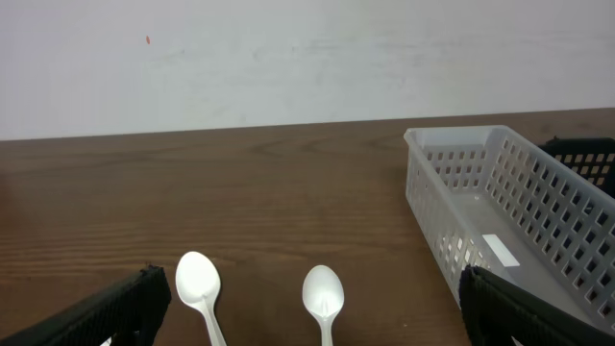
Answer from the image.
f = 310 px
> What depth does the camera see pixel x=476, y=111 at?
~63.0 centimeters
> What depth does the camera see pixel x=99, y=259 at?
~32.5 centimeters
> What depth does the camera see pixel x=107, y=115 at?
~57.2 centimeters
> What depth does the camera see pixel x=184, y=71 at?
~54.0 centimeters
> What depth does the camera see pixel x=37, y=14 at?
~48.5 centimeters
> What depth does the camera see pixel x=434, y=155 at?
~38.0 centimeters
